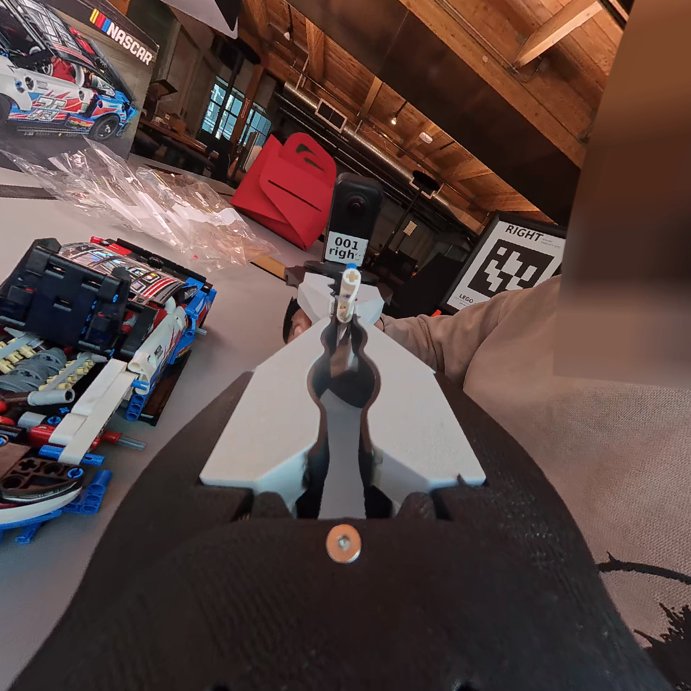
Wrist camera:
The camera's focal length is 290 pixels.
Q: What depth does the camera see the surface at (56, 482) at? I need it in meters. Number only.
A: 0.121
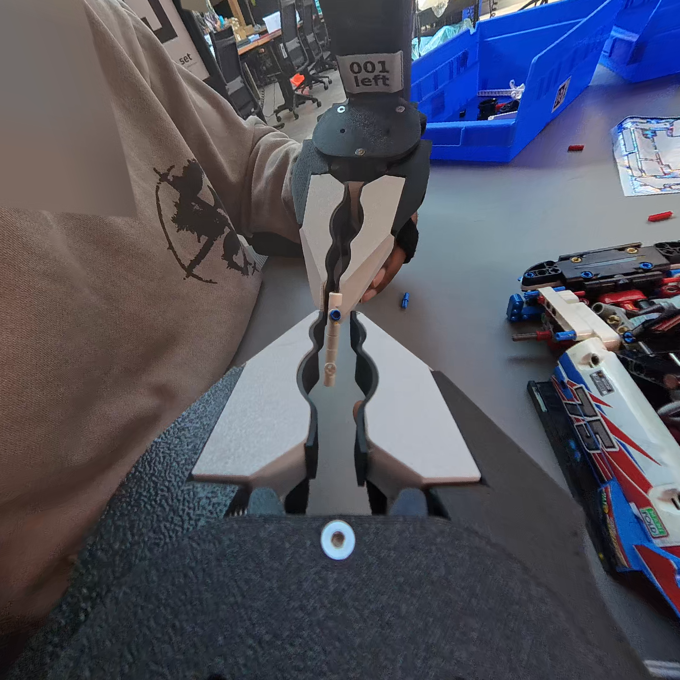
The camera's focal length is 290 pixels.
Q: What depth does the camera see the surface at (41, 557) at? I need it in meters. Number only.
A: 0.189
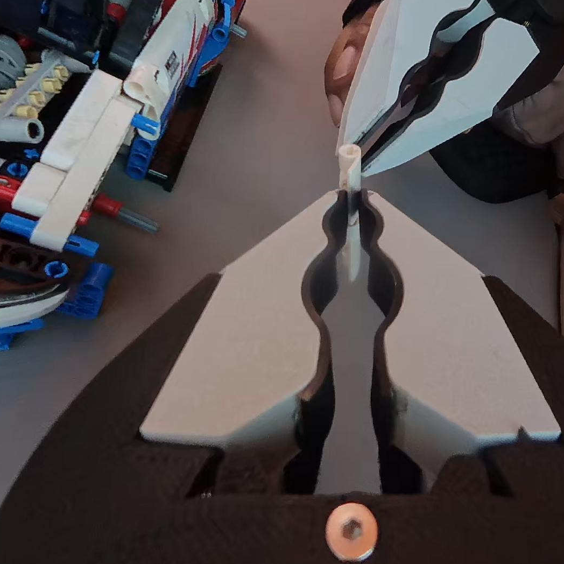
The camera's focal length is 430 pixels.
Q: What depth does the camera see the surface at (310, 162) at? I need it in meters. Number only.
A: 0.246
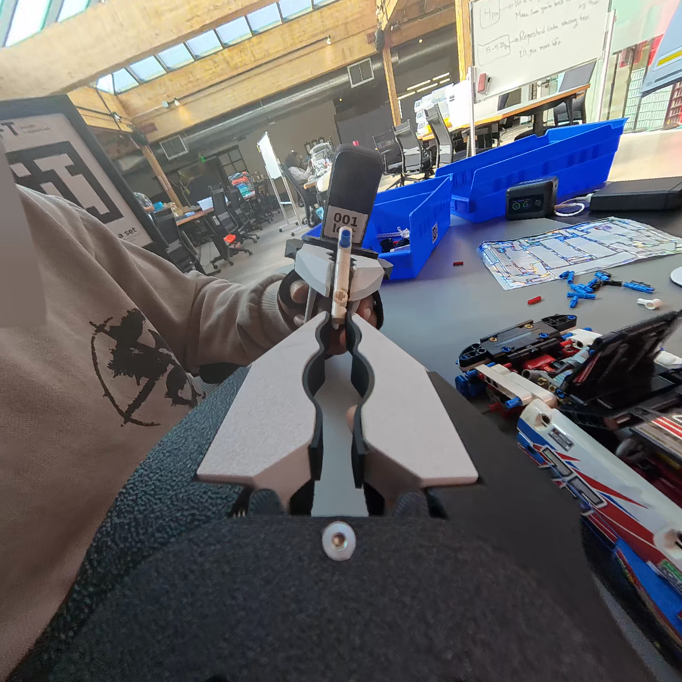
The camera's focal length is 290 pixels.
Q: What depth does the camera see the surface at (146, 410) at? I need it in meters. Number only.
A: 0.259
